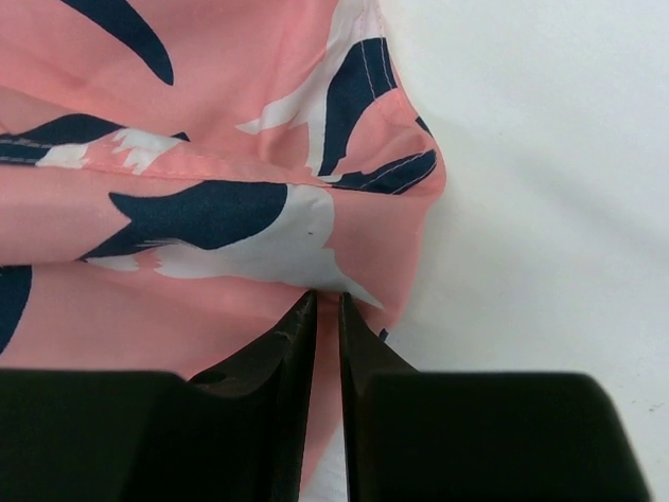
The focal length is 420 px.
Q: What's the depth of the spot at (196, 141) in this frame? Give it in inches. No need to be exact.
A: approx. 6 inches
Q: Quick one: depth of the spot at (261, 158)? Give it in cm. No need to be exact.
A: approx. 14 centimeters
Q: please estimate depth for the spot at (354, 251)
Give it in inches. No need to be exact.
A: approx. 5 inches
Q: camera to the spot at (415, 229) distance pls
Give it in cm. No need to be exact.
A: approx. 14 centimeters
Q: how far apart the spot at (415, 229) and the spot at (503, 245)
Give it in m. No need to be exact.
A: approx. 0.05 meters
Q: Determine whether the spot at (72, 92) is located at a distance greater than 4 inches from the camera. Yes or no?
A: yes
